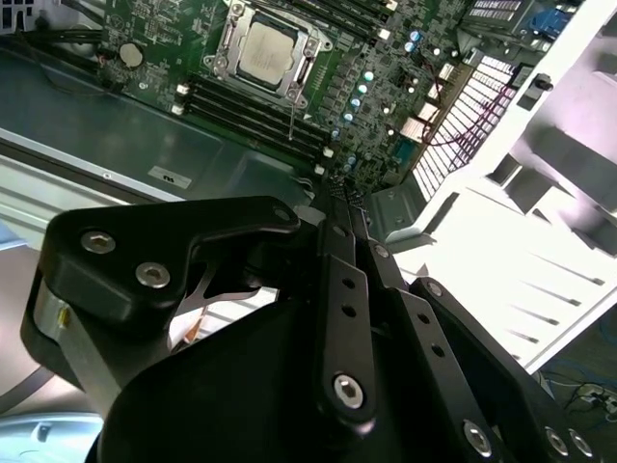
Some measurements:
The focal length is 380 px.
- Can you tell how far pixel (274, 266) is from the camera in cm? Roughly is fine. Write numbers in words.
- eleven centimetres
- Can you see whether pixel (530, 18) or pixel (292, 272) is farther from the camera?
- pixel (530, 18)
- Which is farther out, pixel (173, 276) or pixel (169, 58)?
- pixel (169, 58)
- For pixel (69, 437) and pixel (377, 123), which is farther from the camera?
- pixel (377, 123)
